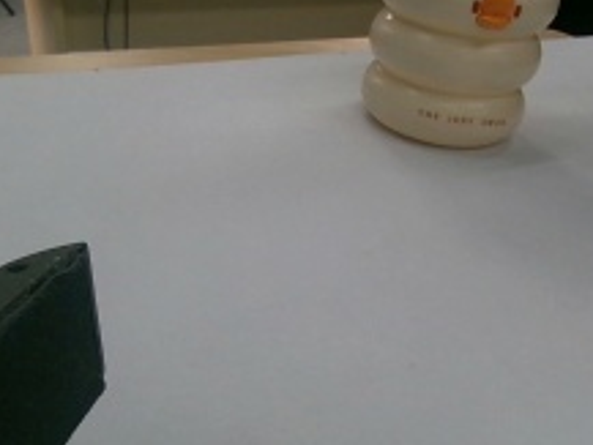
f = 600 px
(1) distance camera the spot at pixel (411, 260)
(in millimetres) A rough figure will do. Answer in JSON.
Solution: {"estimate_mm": 257}
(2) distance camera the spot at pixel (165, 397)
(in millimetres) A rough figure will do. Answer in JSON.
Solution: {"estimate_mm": 182}
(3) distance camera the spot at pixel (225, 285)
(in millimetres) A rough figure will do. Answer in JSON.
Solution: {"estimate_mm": 231}
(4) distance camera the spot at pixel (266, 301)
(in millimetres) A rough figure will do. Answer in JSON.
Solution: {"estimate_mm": 224}
